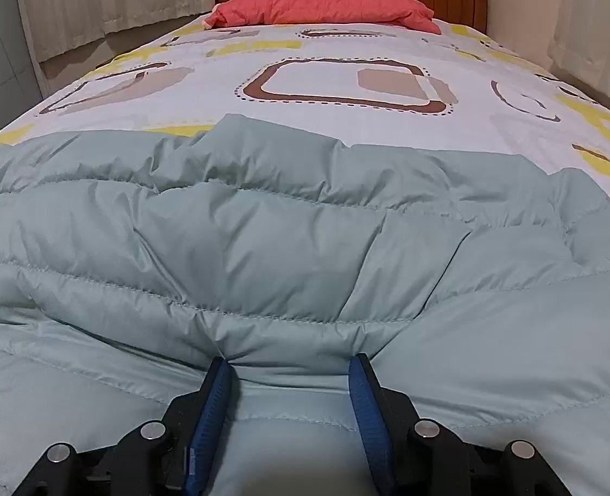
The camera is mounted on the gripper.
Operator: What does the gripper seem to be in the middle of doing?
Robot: It seems to be handling a pale grey-green quilted item on a bed, perhaps to fold or spread it.
Operator: What's the 3D distance the surface at (365,66) to the surface at (63,299)? Round it.
Robot: 20 in
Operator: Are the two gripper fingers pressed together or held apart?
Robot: The two gripper fingers are held apart, with a gap between them.
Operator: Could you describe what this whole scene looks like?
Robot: A pale grey-green quilted item fills the front of the view, with two blue-and-black gripper fingers pressing into it. Behind it is a bed with a white sheet patterned in brown, beige and yellow shapes. A red, cushion-like item lies at the far end, and there are curtain-like fabrics on both sides.
